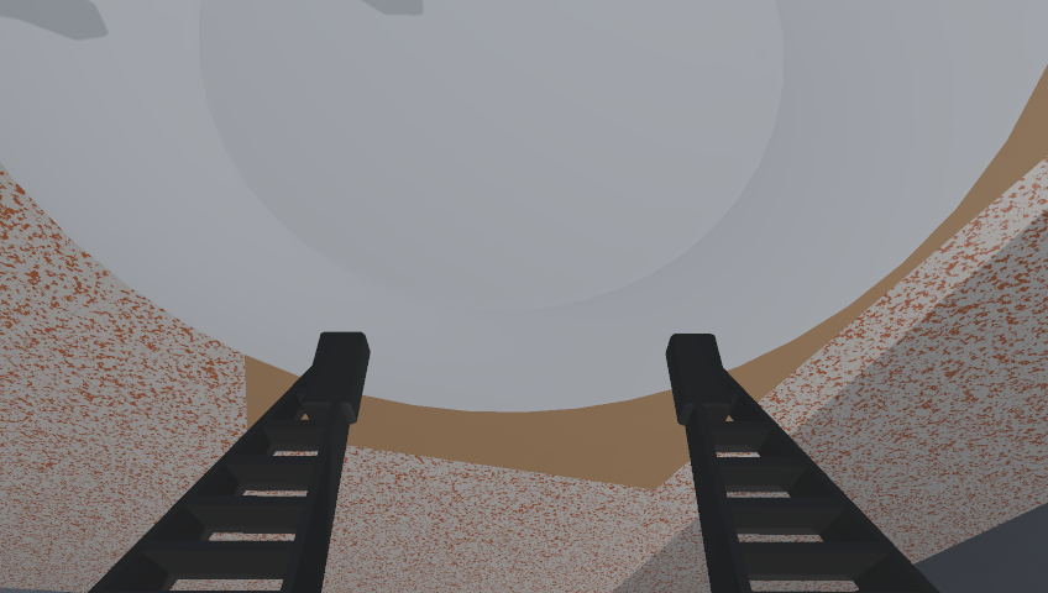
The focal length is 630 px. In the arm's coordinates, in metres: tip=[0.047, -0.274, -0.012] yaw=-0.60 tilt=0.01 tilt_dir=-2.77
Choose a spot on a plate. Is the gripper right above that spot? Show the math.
Plate: pixel (508, 171)
Where the gripper would land: (521, 148)
Gap right in the picture ≈ -0.004 m
Gap up in the picture ≈ -0.008 m
Picture right, in the arm's axes = (cos(yaw), sin(yaw)) = (cos(-0.60), sin(-0.60)) = (0.825, -0.565)
Picture up, in the arm's axes = (-sin(yaw), cos(yaw)) = (0.565, 0.825)
Move = gap right × picture right + gap up × picture up = -0.004 × (0.825, -0.565) + (-0.008) × (0.565, 0.825) = (-0.008, -0.004) m
Target = tip + move = (0.047, -0.274) + (-0.008, -0.004) = (0.039, -0.278) m
Length of the move = √((-0.008)² + (-0.004)²) = 0.009 m
Lined up (within 0.02 m)? 0.009 < 0.02, so yes
